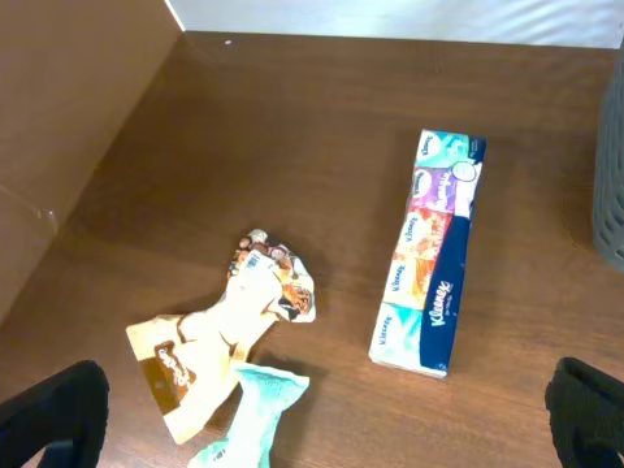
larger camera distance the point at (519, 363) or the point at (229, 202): the point at (229, 202)
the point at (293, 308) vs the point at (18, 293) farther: the point at (18, 293)
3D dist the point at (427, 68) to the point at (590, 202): 29.7 centimetres
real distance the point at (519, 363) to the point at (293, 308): 23.8 centimetres
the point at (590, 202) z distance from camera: 45.4 centimetres
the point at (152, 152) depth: 67.2 centimetres
